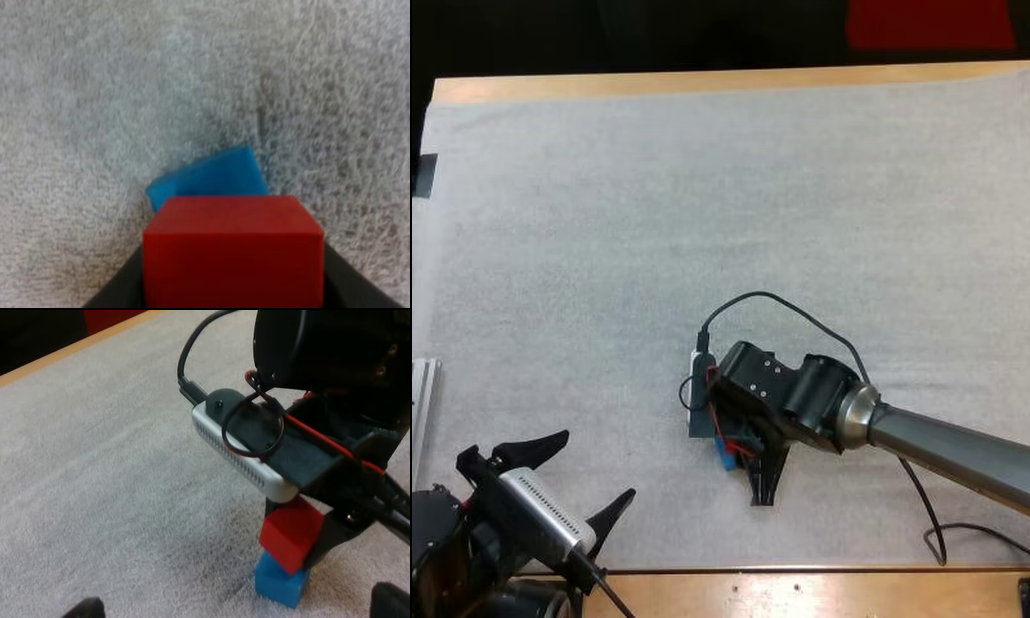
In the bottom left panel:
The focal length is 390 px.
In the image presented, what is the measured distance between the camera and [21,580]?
1.277ft

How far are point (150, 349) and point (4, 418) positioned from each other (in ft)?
0.832

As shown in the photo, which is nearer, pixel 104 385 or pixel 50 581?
pixel 50 581

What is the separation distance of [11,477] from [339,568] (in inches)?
15.78

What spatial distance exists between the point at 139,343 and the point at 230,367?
189 millimetres

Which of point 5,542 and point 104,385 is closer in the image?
point 5,542

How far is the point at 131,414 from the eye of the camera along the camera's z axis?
54.6cm

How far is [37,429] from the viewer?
562mm

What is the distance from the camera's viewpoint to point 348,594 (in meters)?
0.340

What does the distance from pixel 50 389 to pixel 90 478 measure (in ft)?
0.807

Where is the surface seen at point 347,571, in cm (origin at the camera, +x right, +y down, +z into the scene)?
(12.0, 9.0, 35.3)

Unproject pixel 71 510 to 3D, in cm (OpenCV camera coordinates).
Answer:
(-15.8, 4.4, 44.0)

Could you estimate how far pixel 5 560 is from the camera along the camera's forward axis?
1.325 ft

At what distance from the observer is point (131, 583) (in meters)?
0.377

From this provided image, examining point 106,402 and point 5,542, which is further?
point 106,402

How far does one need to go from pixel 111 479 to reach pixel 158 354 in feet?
0.886

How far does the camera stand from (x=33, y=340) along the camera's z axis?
0.866 meters

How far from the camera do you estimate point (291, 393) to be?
53.2 cm

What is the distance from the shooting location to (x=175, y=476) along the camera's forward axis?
0.453 m

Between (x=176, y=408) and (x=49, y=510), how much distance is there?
20.9 centimetres

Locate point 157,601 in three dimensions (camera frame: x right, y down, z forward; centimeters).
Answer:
(-5.1, 12.0, 36.0)
